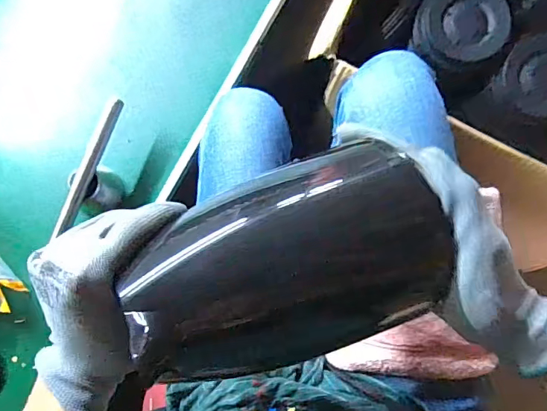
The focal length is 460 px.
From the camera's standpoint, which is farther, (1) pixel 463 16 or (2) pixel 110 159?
(1) pixel 463 16

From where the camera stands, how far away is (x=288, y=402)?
43.3 cm

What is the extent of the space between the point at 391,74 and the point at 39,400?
1.398 ft

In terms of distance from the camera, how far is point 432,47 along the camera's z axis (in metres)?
0.679

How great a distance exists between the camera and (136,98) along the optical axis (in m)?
0.586

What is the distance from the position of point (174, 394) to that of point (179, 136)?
1.061 ft

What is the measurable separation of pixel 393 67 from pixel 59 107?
44.7cm

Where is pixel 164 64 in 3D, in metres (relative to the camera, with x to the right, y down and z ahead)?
(-0.143, -0.175, 0.599)

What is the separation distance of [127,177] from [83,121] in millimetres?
165

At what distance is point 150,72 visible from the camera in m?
0.593

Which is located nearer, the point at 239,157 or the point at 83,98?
the point at 239,157

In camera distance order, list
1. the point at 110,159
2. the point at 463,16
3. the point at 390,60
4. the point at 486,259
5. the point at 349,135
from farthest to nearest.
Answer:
the point at 463,16 > the point at 110,159 > the point at 390,60 > the point at 349,135 > the point at 486,259

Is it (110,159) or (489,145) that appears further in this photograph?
(489,145)

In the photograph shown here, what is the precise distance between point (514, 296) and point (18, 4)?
0.651 m

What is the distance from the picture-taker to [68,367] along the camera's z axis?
0.263 metres

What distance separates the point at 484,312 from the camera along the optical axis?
281 mm

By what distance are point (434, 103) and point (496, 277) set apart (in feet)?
0.822

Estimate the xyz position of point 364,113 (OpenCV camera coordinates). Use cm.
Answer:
(8.6, -8.8, 49.4)

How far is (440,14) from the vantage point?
2.224 feet

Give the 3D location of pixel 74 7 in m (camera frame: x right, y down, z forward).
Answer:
(-0.274, -0.265, 0.635)

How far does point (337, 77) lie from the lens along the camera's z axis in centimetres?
62.9

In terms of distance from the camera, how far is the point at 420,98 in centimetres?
48.3

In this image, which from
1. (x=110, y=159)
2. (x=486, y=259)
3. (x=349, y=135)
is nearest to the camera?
(x=486, y=259)
